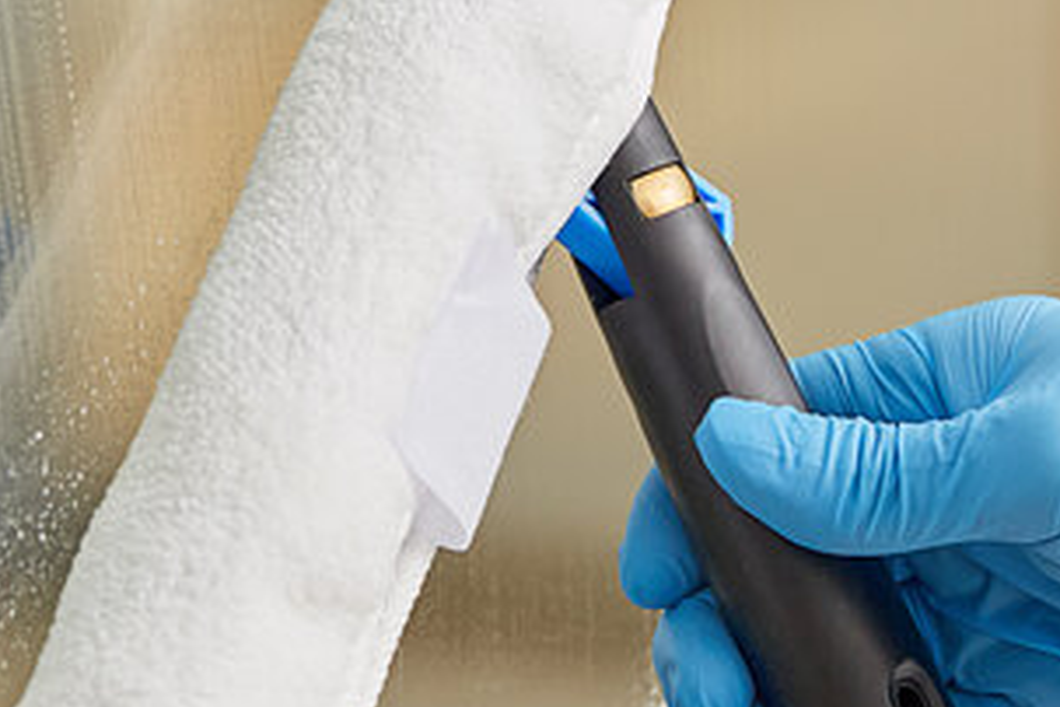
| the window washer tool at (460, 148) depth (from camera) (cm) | 58.1 |
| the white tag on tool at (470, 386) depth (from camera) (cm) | 58.6 |
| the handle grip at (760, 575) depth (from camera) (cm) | 63.7 |
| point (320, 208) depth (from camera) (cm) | 57.6 |
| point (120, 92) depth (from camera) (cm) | 61.1 |
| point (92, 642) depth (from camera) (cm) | 54.7 |
